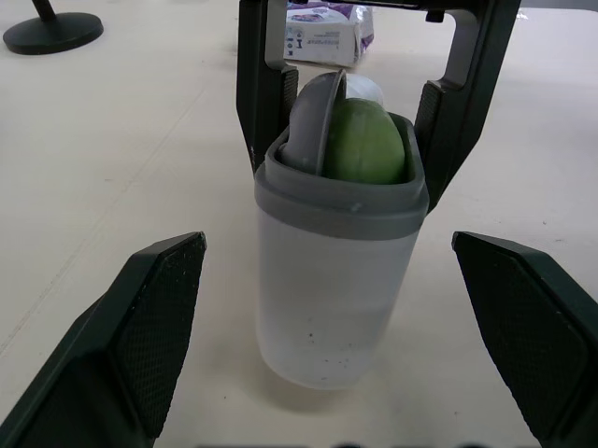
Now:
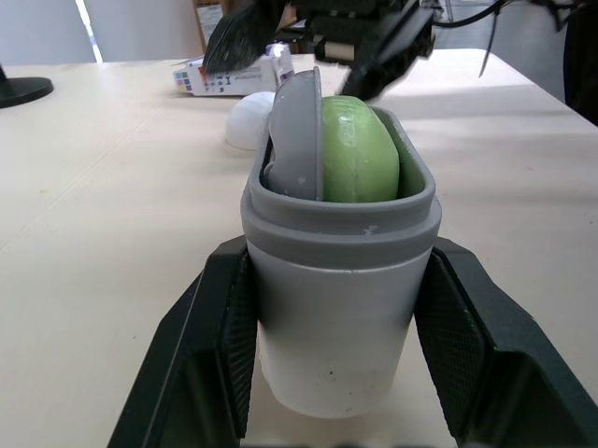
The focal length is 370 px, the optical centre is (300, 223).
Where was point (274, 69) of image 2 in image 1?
[355, 36]
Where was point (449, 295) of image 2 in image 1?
on the gripper
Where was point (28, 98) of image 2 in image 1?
[78, 42]
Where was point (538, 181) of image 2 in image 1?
out of view
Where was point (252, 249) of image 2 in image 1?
on the gripper
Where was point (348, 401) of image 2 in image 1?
moved
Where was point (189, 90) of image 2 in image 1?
hidden
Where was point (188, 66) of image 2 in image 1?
hidden
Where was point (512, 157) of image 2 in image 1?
out of view
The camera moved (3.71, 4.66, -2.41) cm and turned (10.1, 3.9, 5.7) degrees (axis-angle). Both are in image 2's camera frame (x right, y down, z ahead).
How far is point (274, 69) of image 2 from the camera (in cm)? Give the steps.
Match in image 1: (355, 36)
Lens distortion: small
Corrected for the turn = (355, 36) rotated by (-10.1, -3.9, -5.7) degrees = (312, 110)
Disparity in y = 110 − 69 = 41 px
Pixels from centre = 110 − 223 = -113 px
Depth = (focal length × move down − pixels from centre × move ahead) ÷ disparity = (370 × 4.66 − (-113) × (-2.41)) ÷ 41 = (1724.2 − 272.33) ÷ 41 = 1451.87 ÷ 41 = 35.4 cm
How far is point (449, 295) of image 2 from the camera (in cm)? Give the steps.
Match in image 1: it moves with the camera, so can't triangulate
Depth by eye ≈ 7.1 cm
